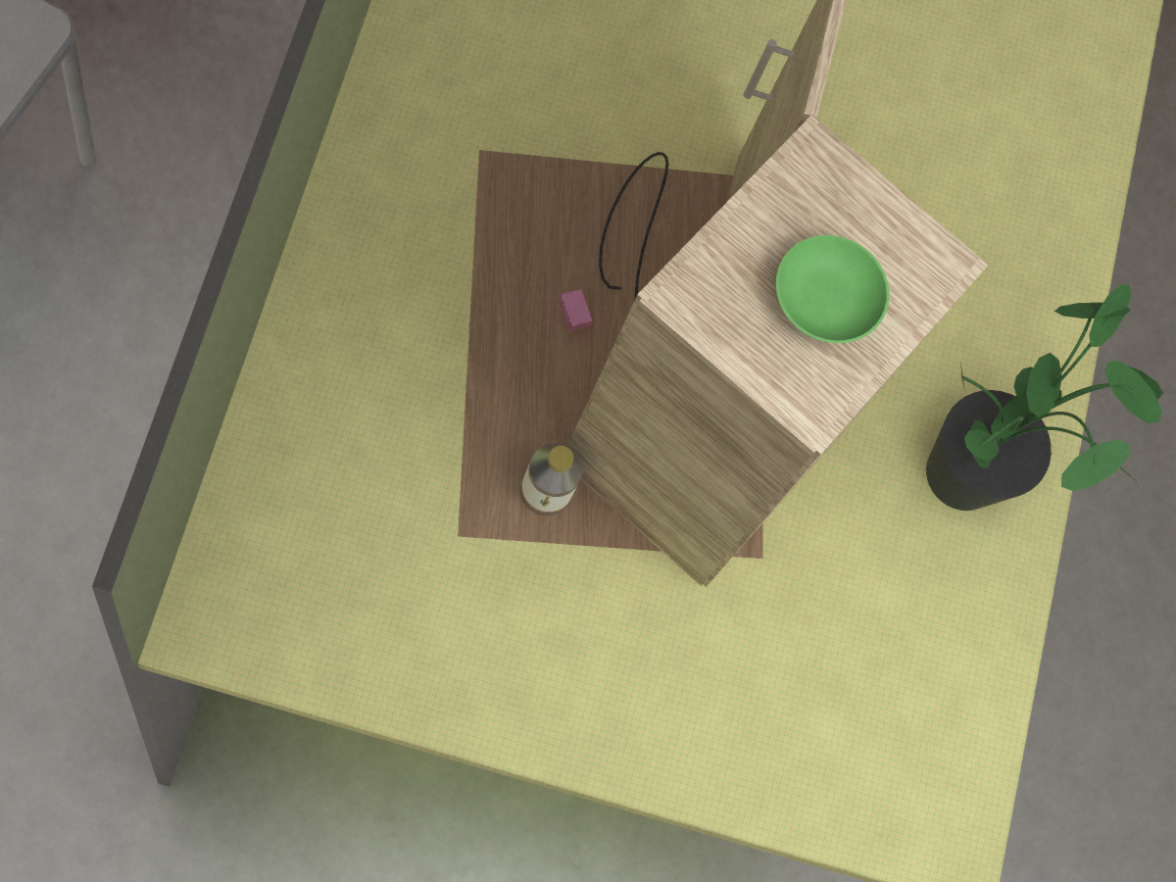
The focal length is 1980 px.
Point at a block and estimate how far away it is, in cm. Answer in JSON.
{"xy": [575, 310], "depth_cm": 255.1}
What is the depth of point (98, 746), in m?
3.21
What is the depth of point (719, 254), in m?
2.02
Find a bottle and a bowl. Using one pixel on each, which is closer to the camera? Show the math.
Bottle: at (551, 479), depth ≈ 237.6 cm
Bowl: at (832, 289), depth ≈ 202.6 cm
Depths: 202.6 < 237.6
Answer: bowl
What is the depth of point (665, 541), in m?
2.45
